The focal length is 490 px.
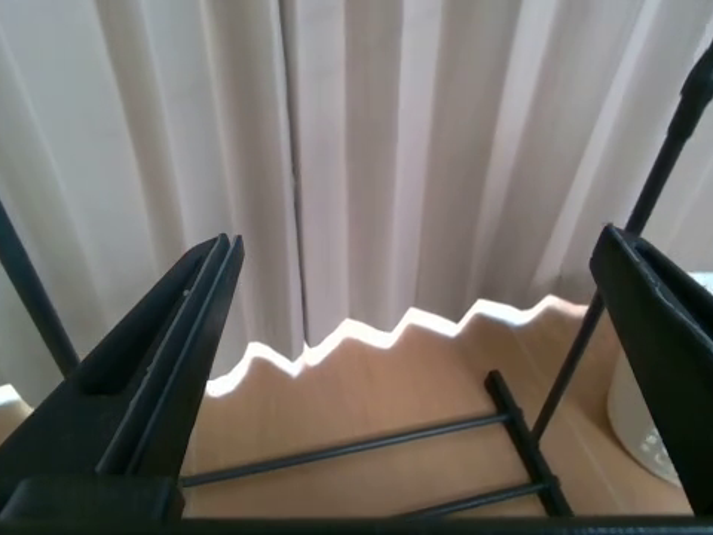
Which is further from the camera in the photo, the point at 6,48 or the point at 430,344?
the point at 430,344

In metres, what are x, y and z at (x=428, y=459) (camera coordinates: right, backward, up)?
(0.152, -1.017, -0.403)

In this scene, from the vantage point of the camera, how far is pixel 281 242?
95.5cm

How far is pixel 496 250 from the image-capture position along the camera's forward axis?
46.41 inches

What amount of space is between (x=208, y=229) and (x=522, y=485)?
0.800 m

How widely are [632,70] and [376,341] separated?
2.695 ft

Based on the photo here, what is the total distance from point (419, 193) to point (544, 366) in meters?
0.568

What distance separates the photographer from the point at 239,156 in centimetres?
85.4

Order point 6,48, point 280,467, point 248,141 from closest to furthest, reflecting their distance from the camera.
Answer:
point 6,48 < point 248,141 < point 280,467

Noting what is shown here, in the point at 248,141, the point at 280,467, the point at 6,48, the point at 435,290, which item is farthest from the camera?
the point at 435,290

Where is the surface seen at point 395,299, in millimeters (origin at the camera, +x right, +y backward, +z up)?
(95, -1172, -74)

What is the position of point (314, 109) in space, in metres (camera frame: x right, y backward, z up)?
(-0.071, -0.820, 0.268)

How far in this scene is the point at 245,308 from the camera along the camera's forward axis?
3.605 feet

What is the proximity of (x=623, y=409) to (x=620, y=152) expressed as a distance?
0.559 meters

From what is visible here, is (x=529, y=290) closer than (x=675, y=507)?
No

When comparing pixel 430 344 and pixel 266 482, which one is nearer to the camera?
pixel 266 482

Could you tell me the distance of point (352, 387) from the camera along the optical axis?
1159mm

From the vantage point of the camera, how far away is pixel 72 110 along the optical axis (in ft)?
2.446

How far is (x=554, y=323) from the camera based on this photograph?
133.0 centimetres

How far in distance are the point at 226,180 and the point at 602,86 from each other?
2.414 ft

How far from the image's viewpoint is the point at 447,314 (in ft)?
4.123

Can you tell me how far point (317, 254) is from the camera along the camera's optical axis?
1.020 metres

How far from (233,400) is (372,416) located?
31.8 centimetres
